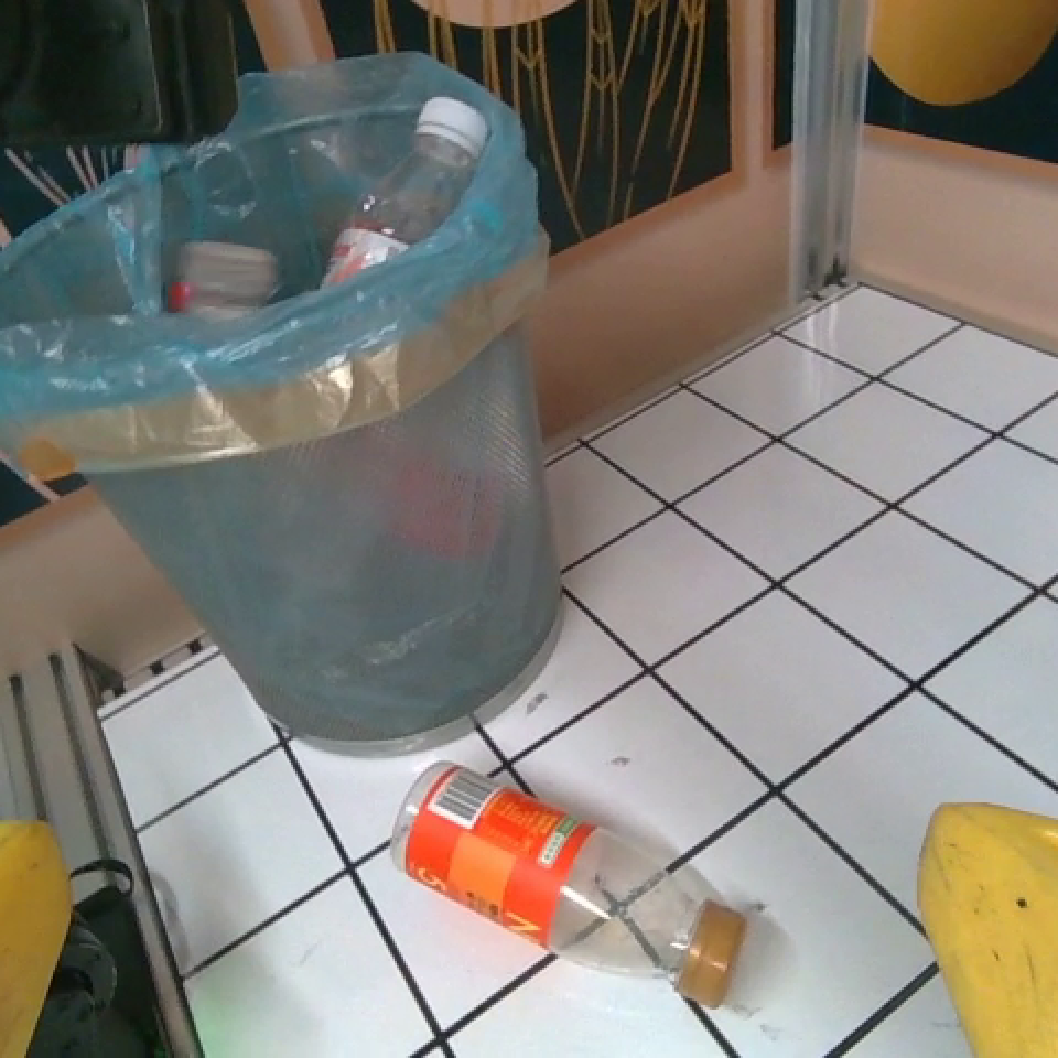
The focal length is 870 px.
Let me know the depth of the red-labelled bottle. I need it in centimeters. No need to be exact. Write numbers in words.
Thirty-eight centimetres.
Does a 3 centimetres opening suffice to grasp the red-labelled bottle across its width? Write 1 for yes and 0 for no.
0
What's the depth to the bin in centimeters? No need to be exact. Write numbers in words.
Thirty-nine centimetres.
